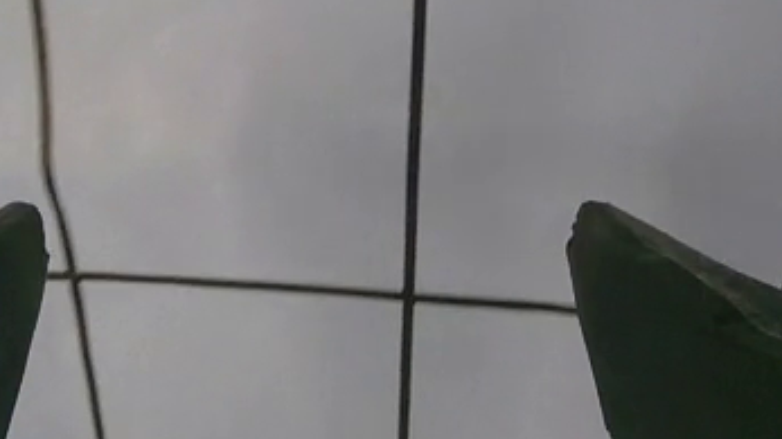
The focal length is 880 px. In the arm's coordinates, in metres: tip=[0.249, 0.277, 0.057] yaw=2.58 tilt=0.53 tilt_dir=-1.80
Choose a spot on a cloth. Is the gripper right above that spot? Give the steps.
Cloth: at (264, 100)
Where the gripper would land: (348, 111)
Error right in the picture ≈ -0.019 m
Error up in the picture ≈ 0.001 m
Picture right, in the arm's axes = (cos(yaw), sin(yaw)) = (cos(2.58), sin(2.58)) = (-0.846, 0.533)
Picture up, in the arm's axes = (-sin(yaw), cos(yaw)) = (-0.533, -0.846)
Move = error right * picture right + error up * picture up = -0.019 * (-0.846, 0.533) + 0.001 * (-0.533, -0.846) = (0.016, -0.011) m
New position = tip + move = (0.249, 0.277) + (0.016, -0.011) = (0.265, 0.266) m
Distance to move = sqrt(0.016^2 + (-0.011)^2) = 0.019 m
Lined up (within 0.02 m)? 0.019 < 0.02, so yes
